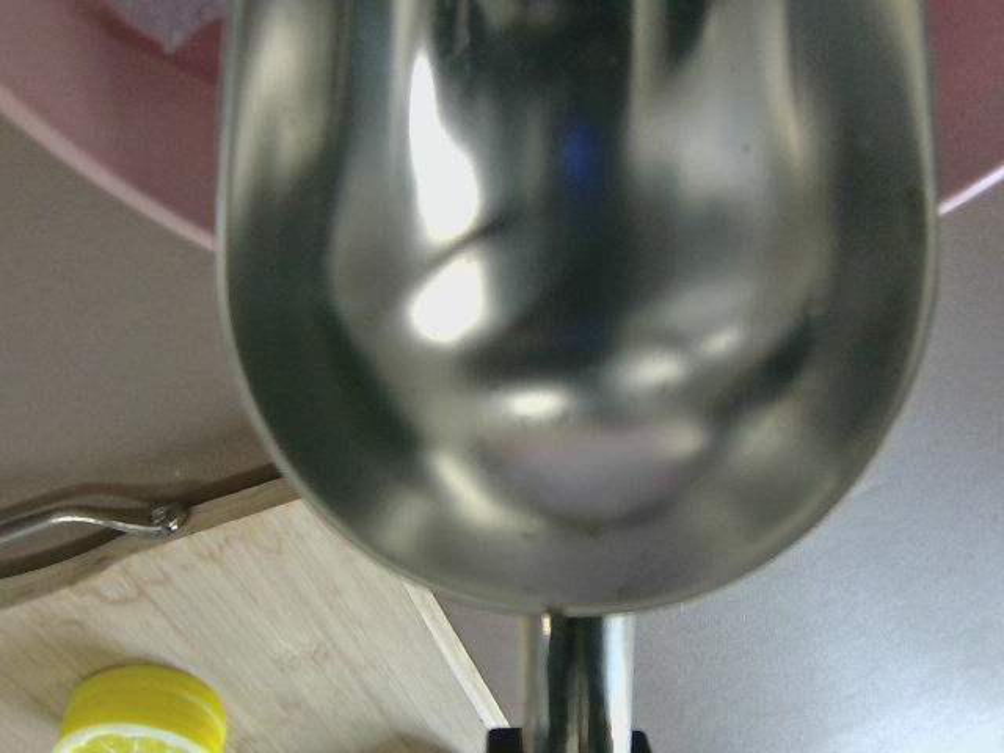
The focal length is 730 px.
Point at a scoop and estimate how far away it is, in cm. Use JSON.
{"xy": [576, 270], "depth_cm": 10.5}
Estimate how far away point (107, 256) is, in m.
0.205
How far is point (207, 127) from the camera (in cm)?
13.0
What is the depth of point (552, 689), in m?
0.101
